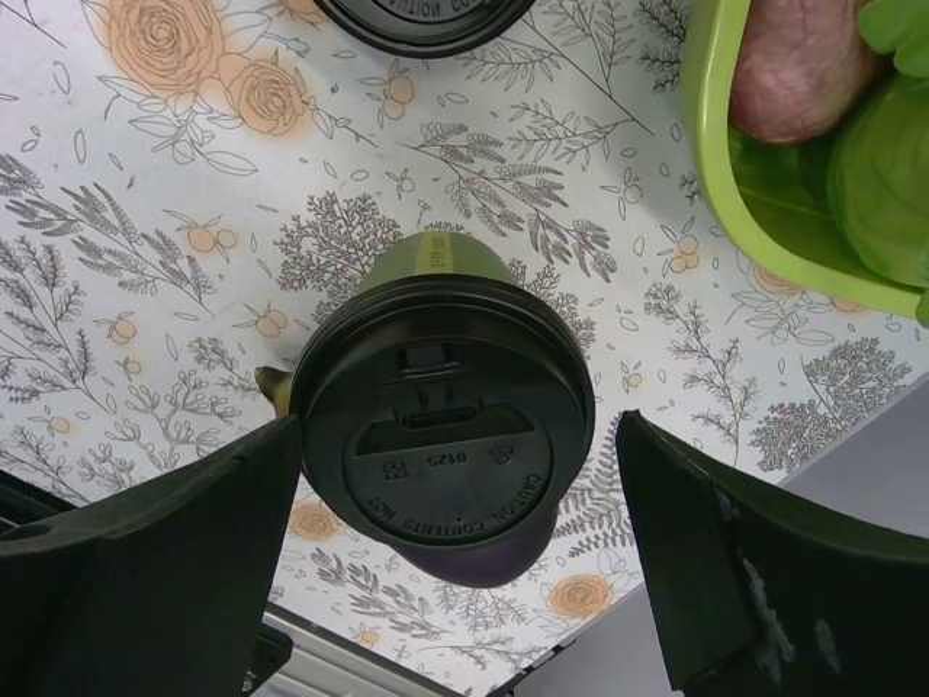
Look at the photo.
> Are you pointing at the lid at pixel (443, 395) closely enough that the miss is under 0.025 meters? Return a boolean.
True
